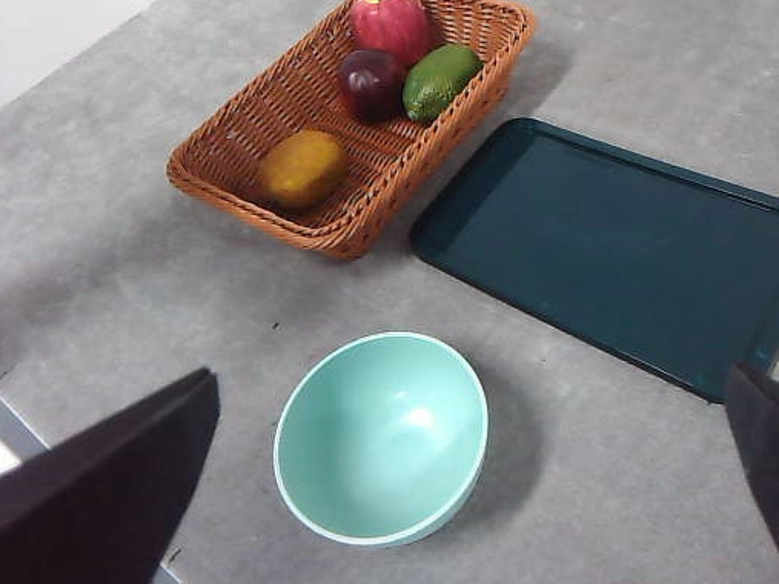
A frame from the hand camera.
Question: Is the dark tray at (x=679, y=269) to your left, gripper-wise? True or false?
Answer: False.

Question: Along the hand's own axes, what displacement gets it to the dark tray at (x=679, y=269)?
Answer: Right 14.1 cm, down 12.8 cm, forward 32.3 cm.

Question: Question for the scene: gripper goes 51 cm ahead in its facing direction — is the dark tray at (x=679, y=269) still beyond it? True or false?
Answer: False.

